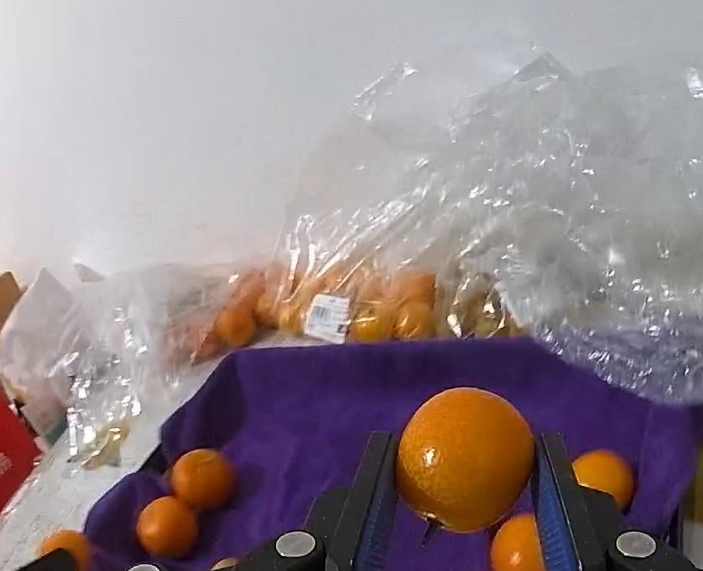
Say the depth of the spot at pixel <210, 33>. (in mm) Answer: Approximately 490 millimetres
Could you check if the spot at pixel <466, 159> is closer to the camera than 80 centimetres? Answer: Yes
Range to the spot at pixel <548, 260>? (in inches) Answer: Approximately 12.1 inches
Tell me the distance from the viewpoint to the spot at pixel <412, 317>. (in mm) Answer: Approximately 395 millimetres
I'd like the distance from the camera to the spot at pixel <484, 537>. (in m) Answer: Approximately 0.216 metres
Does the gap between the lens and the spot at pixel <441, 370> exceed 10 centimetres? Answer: Yes
